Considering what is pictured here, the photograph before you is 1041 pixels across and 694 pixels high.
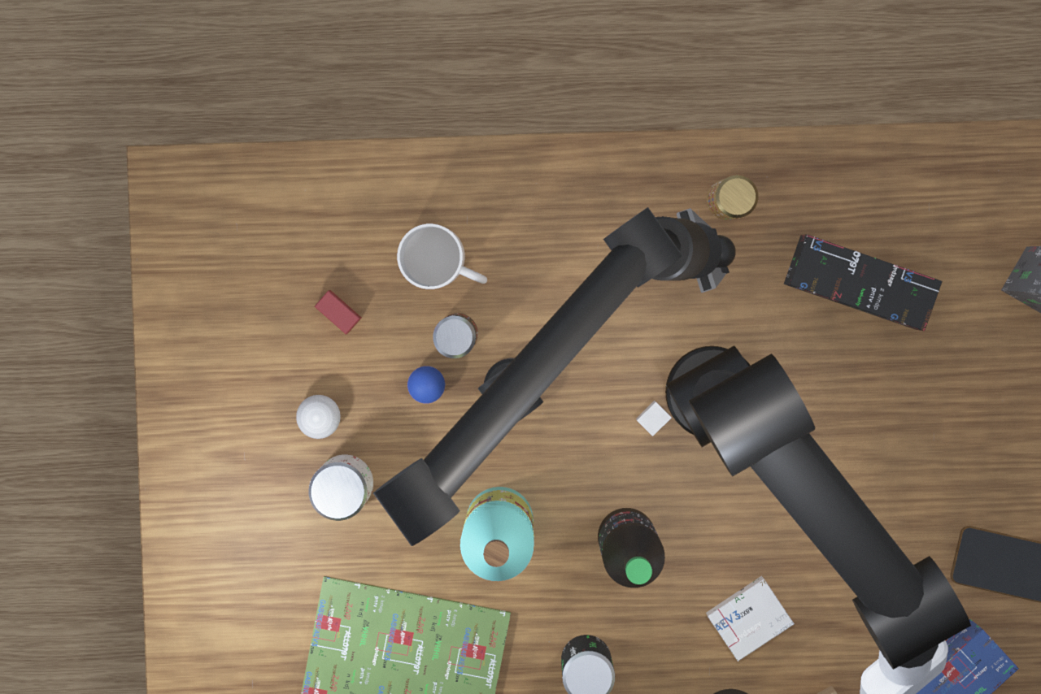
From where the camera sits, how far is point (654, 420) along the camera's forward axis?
8.698ft

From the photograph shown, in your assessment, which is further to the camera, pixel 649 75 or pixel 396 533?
pixel 649 75

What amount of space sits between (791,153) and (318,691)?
93.7cm

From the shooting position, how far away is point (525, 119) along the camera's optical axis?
3.42 m

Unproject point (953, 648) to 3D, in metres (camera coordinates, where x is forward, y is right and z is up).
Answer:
(2.639, 0.557, -0.389)

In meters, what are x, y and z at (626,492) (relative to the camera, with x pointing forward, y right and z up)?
(2.686, 0.139, -0.191)

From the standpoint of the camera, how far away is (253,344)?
267.9 cm

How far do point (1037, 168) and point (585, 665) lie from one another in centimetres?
86.9

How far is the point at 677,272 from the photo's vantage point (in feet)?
7.02

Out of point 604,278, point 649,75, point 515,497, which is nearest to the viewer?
point 604,278

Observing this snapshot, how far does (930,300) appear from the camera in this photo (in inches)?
102.67

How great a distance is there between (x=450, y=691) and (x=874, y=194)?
2.800 feet

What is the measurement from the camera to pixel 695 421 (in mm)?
2540

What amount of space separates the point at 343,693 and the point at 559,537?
0.35 metres

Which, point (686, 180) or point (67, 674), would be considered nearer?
point (686, 180)

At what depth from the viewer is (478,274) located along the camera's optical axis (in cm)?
259.6

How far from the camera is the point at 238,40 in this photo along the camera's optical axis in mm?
3419
